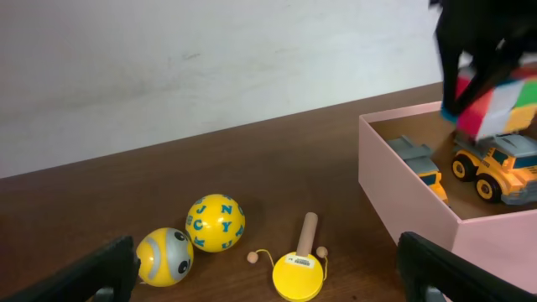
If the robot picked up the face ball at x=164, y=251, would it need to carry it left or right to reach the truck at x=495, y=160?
right
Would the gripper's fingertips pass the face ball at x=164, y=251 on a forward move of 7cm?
no
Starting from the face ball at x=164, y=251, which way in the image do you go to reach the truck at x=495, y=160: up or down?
up
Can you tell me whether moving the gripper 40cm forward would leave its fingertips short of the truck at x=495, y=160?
no
